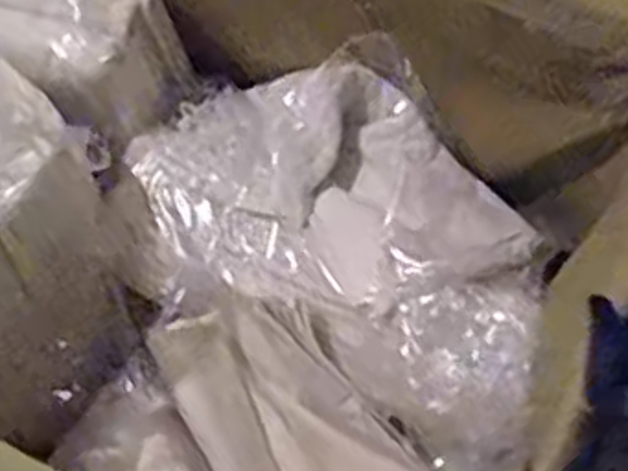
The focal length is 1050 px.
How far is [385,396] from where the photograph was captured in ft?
3.601

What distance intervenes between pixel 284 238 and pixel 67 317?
9.58 inches

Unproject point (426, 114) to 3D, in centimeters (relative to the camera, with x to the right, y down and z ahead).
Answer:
(12.6, -13.6, 117.9)

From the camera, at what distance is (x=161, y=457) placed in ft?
3.322

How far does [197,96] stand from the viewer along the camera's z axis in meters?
1.222

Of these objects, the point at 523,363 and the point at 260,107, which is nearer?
the point at 523,363

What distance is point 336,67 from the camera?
1169 millimetres

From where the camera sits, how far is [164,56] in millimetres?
1193

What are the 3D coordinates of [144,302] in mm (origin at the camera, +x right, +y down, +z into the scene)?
(-191, 76, 1195)

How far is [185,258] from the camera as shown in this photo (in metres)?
1.164

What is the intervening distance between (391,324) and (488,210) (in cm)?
21.4

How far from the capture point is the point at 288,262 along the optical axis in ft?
3.724

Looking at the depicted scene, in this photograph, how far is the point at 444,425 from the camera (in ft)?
3.414

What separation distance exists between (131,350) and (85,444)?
0.124 metres

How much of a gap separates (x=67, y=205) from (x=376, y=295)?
339mm

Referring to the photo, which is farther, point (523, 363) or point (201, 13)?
point (201, 13)

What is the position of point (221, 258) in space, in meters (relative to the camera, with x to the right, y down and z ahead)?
(-0.101, 0.025, 1.154)

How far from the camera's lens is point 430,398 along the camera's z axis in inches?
41.09

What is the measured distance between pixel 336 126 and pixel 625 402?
0.645m

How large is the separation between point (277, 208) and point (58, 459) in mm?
346

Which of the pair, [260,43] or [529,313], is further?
[260,43]
